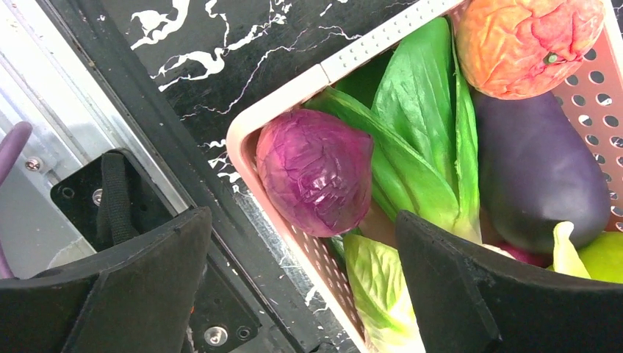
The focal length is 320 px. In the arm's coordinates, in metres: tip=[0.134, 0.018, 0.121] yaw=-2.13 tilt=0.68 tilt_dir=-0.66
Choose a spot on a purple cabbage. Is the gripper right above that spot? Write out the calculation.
Purple cabbage: at (316, 169)
Going straight down, the gripper lands at: (299, 211)
Offset right in the image: about 0.008 m
Offset up in the image: about 0.021 m
Image right, in the arm's axes = (cos(yaw), sin(yaw)) = (cos(-2.13), sin(-2.13)) = (-0.531, -0.848)
Image up, in the arm's axes = (-sin(yaw), cos(yaw)) = (0.848, -0.531)
Move = offset right * image right + offset up * image up = 0.008 * (-0.531, -0.848) + 0.021 * (0.848, -0.531) = (0.014, -0.018) m
Goal = tip + move = (0.134, 0.018) + (0.014, -0.018) = (0.148, 0.000) m
Distance to move = sqrt(0.014^2 + (-0.018)^2) = 0.023 m
Lined up (within 0.02 m)? 0.023 >= 0.02, so no
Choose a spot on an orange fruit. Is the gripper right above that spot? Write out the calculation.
Orange fruit: at (529, 40)
Going straight down, the gripper lands at: (299, 211)
Offset right in the image: about 0.116 m
Offset up in the image: about 0.084 m
Image right, in the arm's axes = (cos(yaw), sin(yaw)) = (cos(-2.13), sin(-2.13)) = (-0.531, -0.848)
Image up, in the arm's axes = (-sin(yaw), cos(yaw)) = (0.848, -0.531)
Move = offset right * image right + offset up * image up = 0.116 * (-0.531, -0.848) + 0.084 * (0.848, -0.531) = (0.010, -0.143) m
Goal = tip + move = (0.134, 0.018) + (0.010, -0.143) = (0.144, -0.125) m
Distance to move = sqrt(0.010^2 + (-0.143)^2) = 0.143 m
Lined up (within 0.02 m)? 0.143 >= 0.02, so no
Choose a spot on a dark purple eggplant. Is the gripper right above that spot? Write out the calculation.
Dark purple eggplant: at (533, 176)
Going straight down, the gripper lands at: (299, 211)
Offset right in the image: about 0.150 m
Offset up in the image: about 0.010 m
Image right, in the arm's axes = (cos(yaw), sin(yaw)) = (cos(-2.13), sin(-2.13)) = (-0.531, -0.848)
Image up, in the arm's axes = (-sin(yaw), cos(yaw)) = (0.848, -0.531)
Move = offset right * image right + offset up * image up = 0.150 * (-0.531, -0.848) + 0.010 * (0.848, -0.531) = (-0.071, -0.133) m
Goal = tip + move = (0.134, 0.018) + (-0.071, -0.133) = (0.063, -0.115) m
Distance to move = sqrt((-0.071)^2 + (-0.133)^2) = 0.151 m
Lined up (within 0.02 m)? 0.151 >= 0.02, so no
